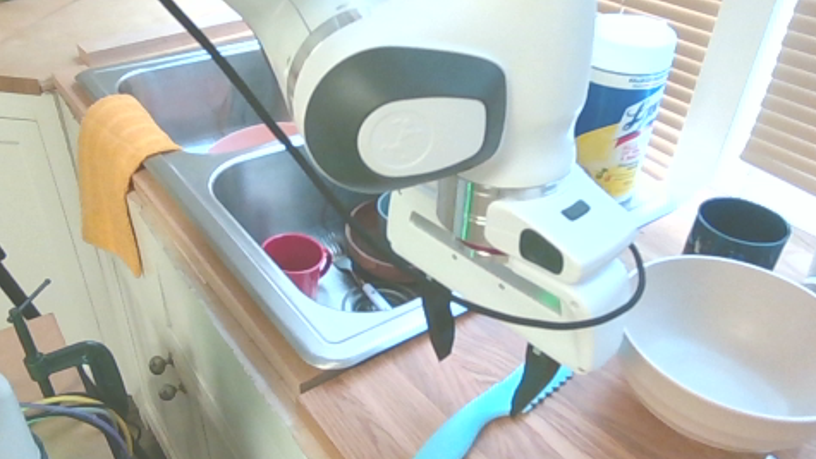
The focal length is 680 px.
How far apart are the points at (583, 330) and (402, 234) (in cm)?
17.1
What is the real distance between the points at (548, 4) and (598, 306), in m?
0.179
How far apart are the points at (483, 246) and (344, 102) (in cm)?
16.2
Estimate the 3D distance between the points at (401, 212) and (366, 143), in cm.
18.6
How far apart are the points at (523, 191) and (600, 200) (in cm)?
5.6
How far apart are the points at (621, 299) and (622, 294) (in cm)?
0.3
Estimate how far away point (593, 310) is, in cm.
40.7
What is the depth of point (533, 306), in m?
0.453
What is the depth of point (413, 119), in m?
0.347
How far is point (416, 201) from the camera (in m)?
0.510
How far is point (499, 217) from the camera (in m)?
0.415
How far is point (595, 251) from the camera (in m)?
0.396
